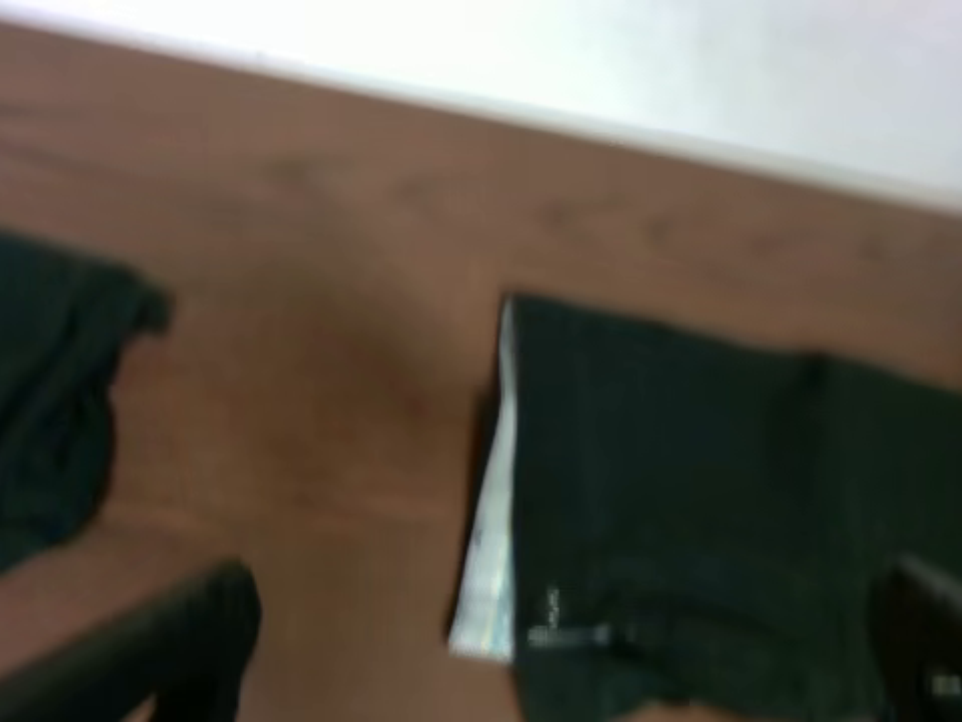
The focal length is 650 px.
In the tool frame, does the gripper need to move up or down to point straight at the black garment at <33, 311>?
Down.
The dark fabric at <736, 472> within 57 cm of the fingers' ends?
Yes.
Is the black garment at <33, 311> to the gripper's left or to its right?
Left.
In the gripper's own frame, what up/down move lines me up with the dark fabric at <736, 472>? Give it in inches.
7.4 in down.
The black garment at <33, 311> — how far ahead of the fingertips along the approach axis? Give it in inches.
~9.1 in.
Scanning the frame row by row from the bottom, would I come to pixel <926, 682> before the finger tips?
Yes.
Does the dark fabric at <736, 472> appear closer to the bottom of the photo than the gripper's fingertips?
No.
